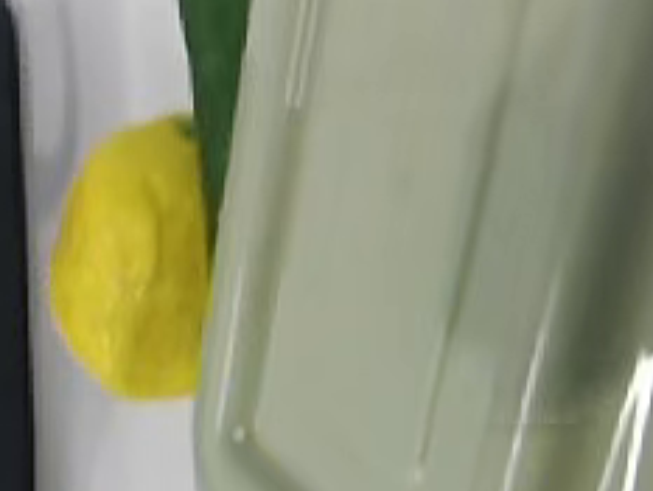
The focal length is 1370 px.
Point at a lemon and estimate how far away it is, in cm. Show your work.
Position in the image: (130, 259)
Edge pixels: (130, 130), (130, 397)
Apparent size = 397 − 130 = 267 px
True size ≈ 5.8 cm
Distance from the camera = focal length × true size ÷ apparent size = 1370 × 5.8 ÷ 267 = 29.8 cm
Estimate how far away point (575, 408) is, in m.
0.14
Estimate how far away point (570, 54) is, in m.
0.14
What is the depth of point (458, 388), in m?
0.15
